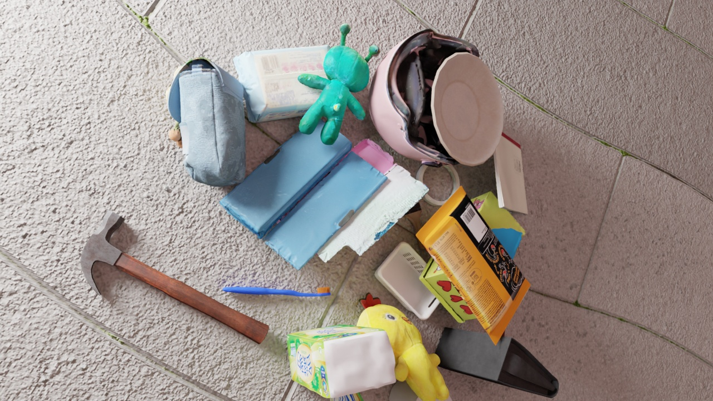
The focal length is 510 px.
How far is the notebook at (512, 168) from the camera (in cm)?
99.6
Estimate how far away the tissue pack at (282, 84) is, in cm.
87.6
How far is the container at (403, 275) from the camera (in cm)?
92.0
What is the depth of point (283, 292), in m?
0.836
